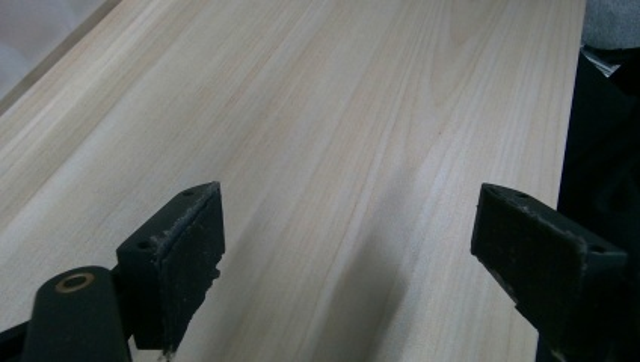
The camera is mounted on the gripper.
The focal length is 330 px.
**Question:** what depth is the spot at (520, 39) at
**Answer:** Roughly 18.4 cm.

**Question:** Which of the spot at (355, 88) and the spot at (150, 172) is at the front, depth-wise?
**Answer:** The spot at (150, 172) is closer.

**Question:** For this image, determine the depth of the spot at (337, 86).
**Answer:** I'd estimate 15.2 cm.

**Question:** In terms of distance from the camera, does the spot at (581, 305) exceed the spot at (12, 151)?
**Answer:** no

**Question:** How far off is the spot at (402, 276) from whoever took this picture?
**Answer:** 12.7 cm, roughly.

**Question:** What distance is there between the spot at (355, 88) and the spot at (337, 86)?
**Answer:** Just about 0.9 cm.

**Question:** Find the real distance, not the image one, between the spot at (402, 276) and the spot at (12, 151).
**Answer:** It's about 15.1 cm.

**Question:** Checking: how far is the spot at (150, 172) from the spot at (520, 39)?
**Answer:** Somewhere around 20.3 cm.

